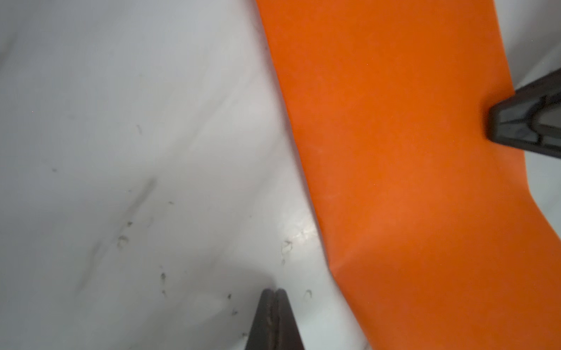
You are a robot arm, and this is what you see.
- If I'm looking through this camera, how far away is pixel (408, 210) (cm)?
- 10.4 cm
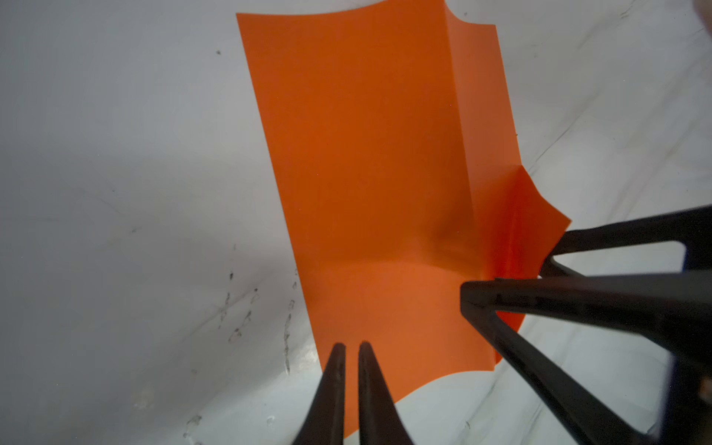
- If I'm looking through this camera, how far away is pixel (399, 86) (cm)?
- 14.4 cm
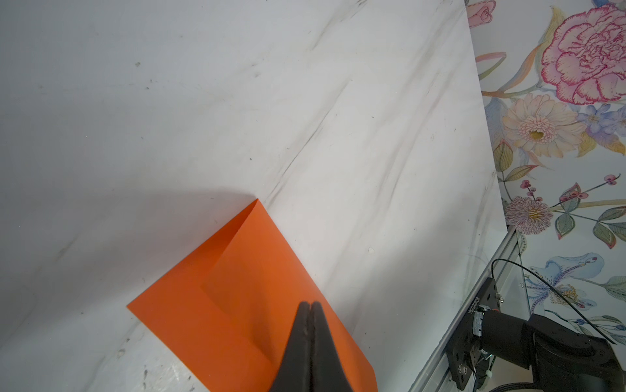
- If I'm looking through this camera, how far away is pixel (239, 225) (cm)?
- 16.0 cm
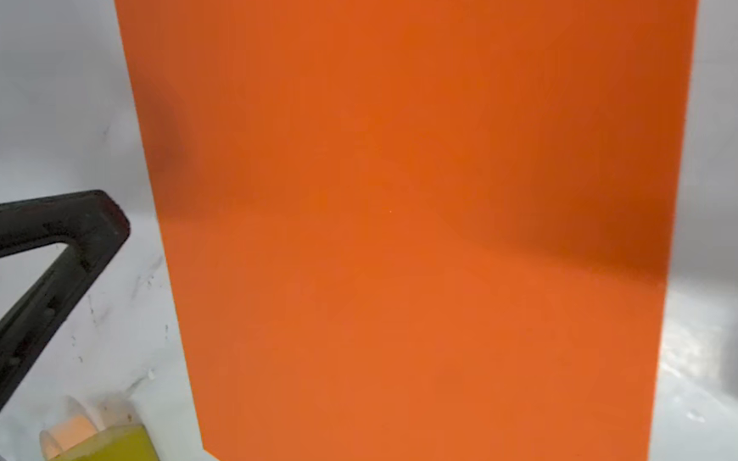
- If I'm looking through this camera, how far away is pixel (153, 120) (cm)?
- 22.5 cm
